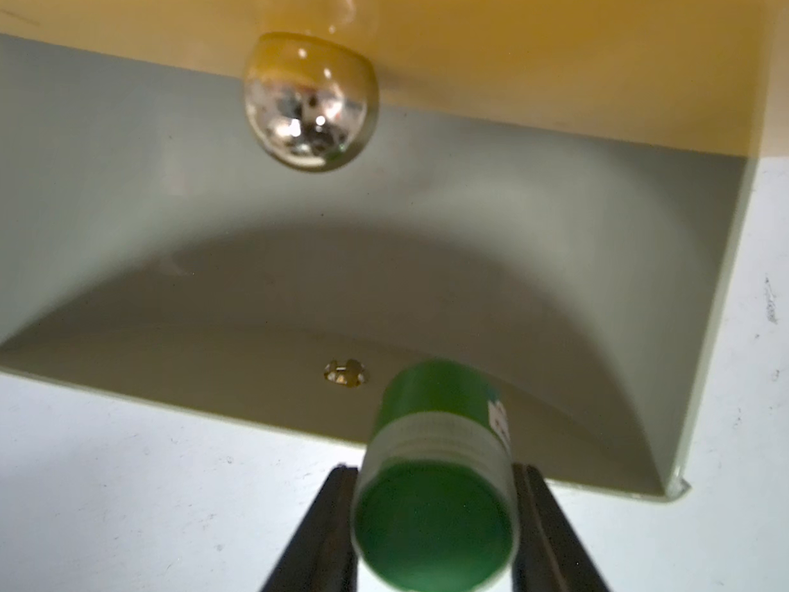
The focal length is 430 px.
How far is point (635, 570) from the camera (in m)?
0.235
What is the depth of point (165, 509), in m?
0.244
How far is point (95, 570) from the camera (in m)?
0.251
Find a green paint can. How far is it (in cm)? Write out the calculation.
Position in the image: (435, 519)
Edges: (358, 478), (512, 478)
Span in the image = 512 - 358 = 154 px
Real span: about 2.8 cm
Depth = focal length * real span / span in the image = 430 * 2.8 / 154 = 7.8 cm
